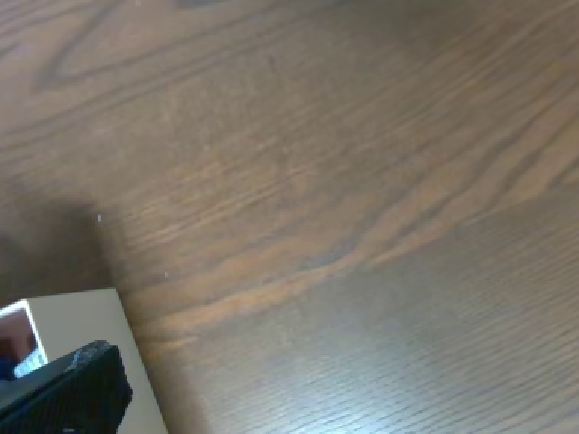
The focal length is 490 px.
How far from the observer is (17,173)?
17.01 inches

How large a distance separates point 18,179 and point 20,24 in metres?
0.132

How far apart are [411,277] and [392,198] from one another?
0.059m

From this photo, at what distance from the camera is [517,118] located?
33.7cm

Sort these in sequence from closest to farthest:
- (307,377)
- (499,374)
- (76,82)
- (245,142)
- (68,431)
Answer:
1. (68,431)
2. (499,374)
3. (307,377)
4. (245,142)
5. (76,82)

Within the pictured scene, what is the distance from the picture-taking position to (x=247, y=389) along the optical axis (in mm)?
372

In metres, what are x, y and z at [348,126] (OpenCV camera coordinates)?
(0.045, -0.069, 0.368)

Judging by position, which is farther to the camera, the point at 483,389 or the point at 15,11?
the point at 15,11

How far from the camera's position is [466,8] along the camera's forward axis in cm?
35.2

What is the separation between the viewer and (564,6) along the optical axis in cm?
33.4

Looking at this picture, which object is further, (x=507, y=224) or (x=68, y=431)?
(x=507, y=224)

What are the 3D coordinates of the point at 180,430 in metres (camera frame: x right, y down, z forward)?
(-0.080, 0.159, 0.382)

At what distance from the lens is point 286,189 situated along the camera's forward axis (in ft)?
1.232

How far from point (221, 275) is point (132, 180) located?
106mm

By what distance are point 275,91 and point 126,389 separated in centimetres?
31.1

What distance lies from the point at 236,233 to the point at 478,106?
20.4 cm

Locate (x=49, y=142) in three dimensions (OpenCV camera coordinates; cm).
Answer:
(-19.4, -6.1, 42.7)

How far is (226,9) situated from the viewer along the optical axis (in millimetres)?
399

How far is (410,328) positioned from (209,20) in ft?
0.942

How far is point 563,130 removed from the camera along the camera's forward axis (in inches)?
12.94

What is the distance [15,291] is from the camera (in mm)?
424

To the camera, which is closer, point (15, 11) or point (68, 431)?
point (68, 431)

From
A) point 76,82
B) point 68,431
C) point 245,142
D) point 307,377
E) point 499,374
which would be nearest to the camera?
point 68,431
